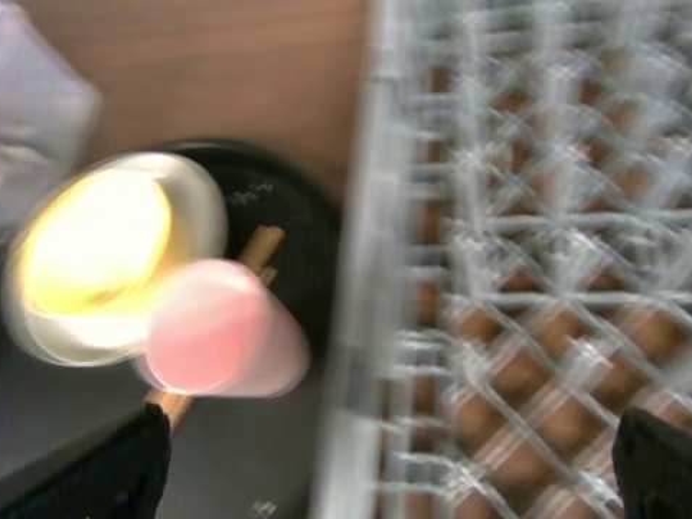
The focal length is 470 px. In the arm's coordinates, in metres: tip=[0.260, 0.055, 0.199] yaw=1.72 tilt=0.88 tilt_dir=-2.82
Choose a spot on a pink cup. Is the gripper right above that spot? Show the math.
Pink cup: pixel (221, 346)
Going straight down, the gripper lands at: (457, 460)
Error right in the picture ≈ -0.118 m
Error up in the picture ≈ 0.054 m
Picture right, in the arm's axes = (cos(yaw), sin(yaw)) = (cos(1.72), sin(1.72)) = (-0.149, 0.989)
Picture up, in the arm's axes = (-sin(yaw), cos(yaw)) = (-0.989, -0.149)
Move = error right × picture right + error up × picture up = -0.118 × (-0.149, 0.989) + 0.054 × (-0.989, -0.149) = (-0.036, -0.125) m
Target = tip + move = (0.260, 0.055) + (-0.036, -0.125) = (0.224, -0.070) m
Distance to move = √((-0.036)² + (-0.125)²) = 0.130 m
Lined up (within 0.02 m)? 0.130 ≥ 0.02, so no
